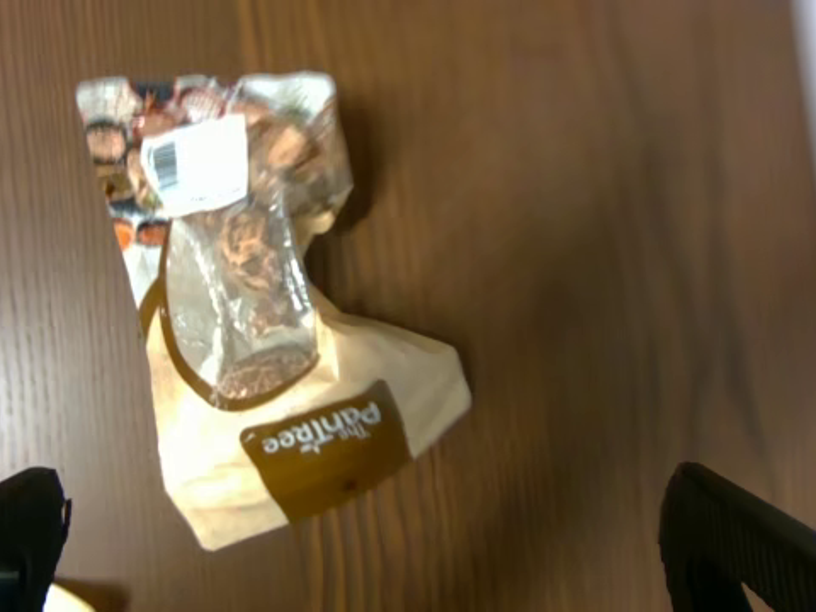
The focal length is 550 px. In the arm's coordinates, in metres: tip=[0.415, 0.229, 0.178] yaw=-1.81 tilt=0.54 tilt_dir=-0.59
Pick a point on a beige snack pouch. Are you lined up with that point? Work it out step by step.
Beige snack pouch: pixel (310, 396)
Going straight down, the gripper lands at: (255, 401)
Error right in the image ≈ 0.023 m
Error up in the image ≈ 0.003 m
Image right, in the arm's axes = (cos(yaw), sin(yaw)) = (cos(-1.81), sin(-1.81)) = (-0.237, -0.972)
Image up, in the arm's axes = (-sin(yaw), cos(yaw)) = (0.972, -0.237)
Move = error right × image right + error up × image up = 0.023 × (-0.237, -0.972) + 0.003 × (0.972, -0.237) = (-0.003, -0.023) m
Target = tip + move = (0.415, 0.229) + (-0.003, -0.023) = (0.412, 0.206) m
Length of the move = √((-0.003)² + (-0.023)²) = 0.023 m
Lined up (within 0.02 m)? 0.023 ≥ 0.02, so no
